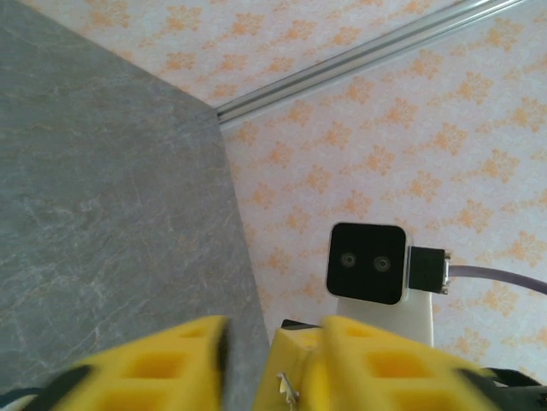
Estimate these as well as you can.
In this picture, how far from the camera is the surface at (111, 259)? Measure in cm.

approx. 36.1cm

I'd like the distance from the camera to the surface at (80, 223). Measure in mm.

approx. 339mm

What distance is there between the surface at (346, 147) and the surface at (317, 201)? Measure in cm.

approx. 12.0cm

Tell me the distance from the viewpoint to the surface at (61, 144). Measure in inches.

approx. 13.4in

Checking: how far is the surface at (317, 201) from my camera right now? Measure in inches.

approx. 26.7in

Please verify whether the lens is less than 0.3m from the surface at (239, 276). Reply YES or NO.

NO

